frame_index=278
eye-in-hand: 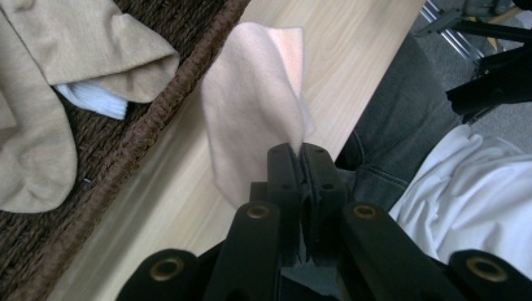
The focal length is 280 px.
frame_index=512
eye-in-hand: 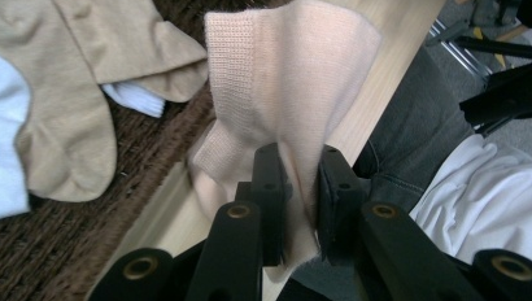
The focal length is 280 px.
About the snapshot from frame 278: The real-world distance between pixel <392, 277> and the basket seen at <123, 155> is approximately 12.0cm.
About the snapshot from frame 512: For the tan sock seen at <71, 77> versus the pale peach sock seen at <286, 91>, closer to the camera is the pale peach sock.
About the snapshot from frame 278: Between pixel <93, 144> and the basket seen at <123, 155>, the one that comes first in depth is the basket seen at <123, 155>.
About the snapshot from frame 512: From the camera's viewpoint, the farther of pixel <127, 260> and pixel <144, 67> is pixel <144, 67>.
